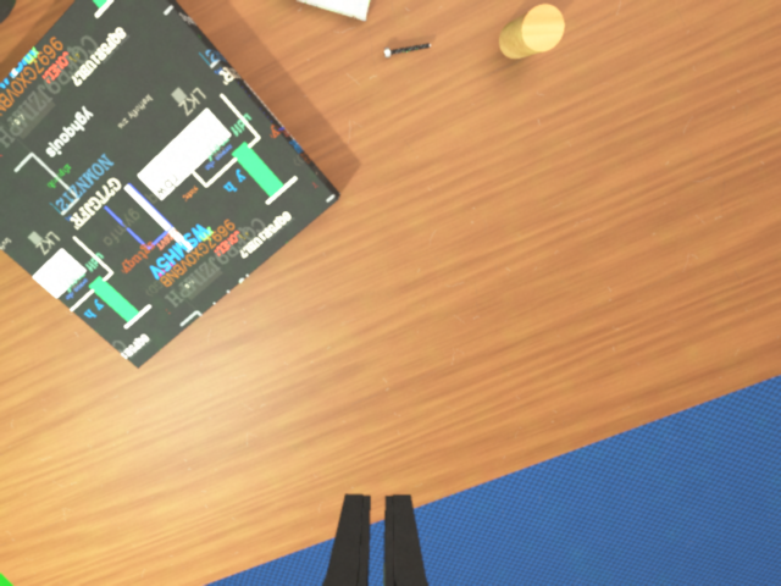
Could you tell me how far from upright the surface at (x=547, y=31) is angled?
90 deg

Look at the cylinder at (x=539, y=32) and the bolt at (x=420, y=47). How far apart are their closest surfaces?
48 millimeters

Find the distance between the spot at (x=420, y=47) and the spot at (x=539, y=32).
86 millimeters

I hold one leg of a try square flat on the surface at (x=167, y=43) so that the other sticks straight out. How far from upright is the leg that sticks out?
0 deg

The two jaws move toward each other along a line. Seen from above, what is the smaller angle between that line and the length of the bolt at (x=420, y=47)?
11 deg

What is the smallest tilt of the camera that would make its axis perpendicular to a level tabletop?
21 deg

